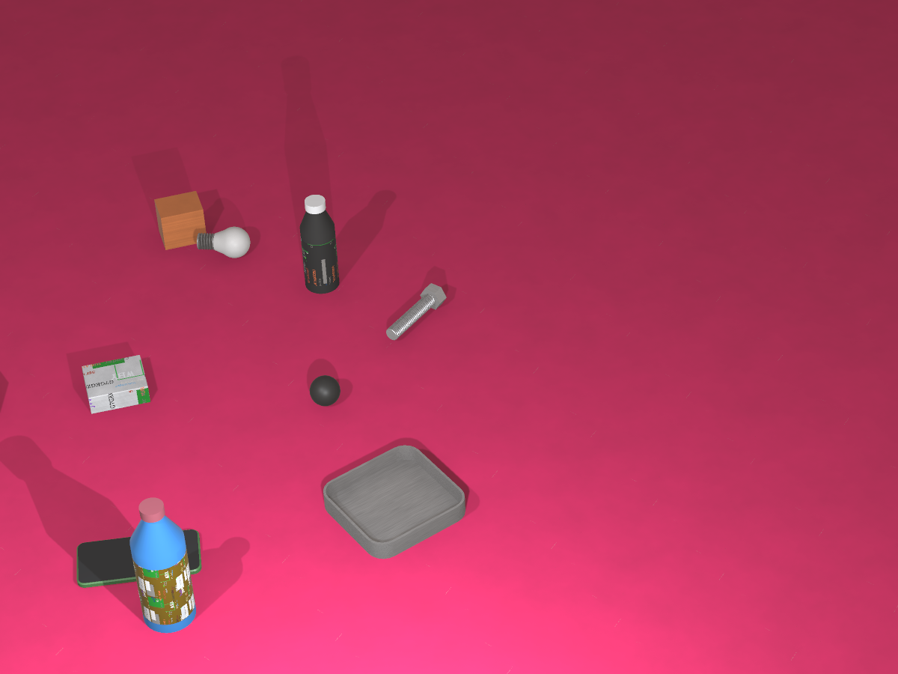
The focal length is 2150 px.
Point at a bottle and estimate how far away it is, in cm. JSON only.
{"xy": [162, 570], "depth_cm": 260.3}
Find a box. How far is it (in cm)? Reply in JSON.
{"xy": [116, 384], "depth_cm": 299.4}
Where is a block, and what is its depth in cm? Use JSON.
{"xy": [179, 219], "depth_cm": 324.9}
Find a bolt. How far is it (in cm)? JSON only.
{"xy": [417, 310], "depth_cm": 310.7}
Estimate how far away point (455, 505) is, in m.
2.824
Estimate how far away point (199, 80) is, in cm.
363.5
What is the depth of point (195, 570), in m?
2.745
